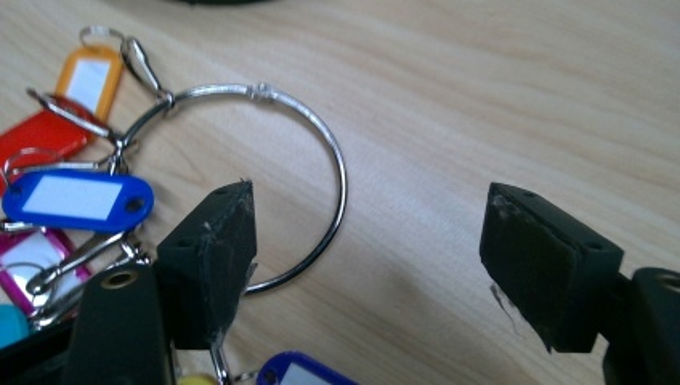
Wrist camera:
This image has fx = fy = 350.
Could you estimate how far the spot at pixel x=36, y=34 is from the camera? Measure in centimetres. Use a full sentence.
The estimated depth of the spot at pixel x=36, y=34 from the camera is 15.1 centimetres.

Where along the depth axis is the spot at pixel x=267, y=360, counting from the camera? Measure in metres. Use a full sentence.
The spot at pixel x=267, y=360 has a depth from the camera of 0.116 metres.

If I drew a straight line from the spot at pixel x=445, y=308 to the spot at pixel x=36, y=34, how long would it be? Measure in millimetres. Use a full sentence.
The Euclidean distance from the spot at pixel x=445, y=308 to the spot at pixel x=36, y=34 measures 204 millimetres.

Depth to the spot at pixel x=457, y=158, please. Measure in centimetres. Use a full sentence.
The estimated depth of the spot at pixel x=457, y=158 from the camera is 14.7 centimetres.

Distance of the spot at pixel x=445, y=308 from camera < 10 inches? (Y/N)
Y.

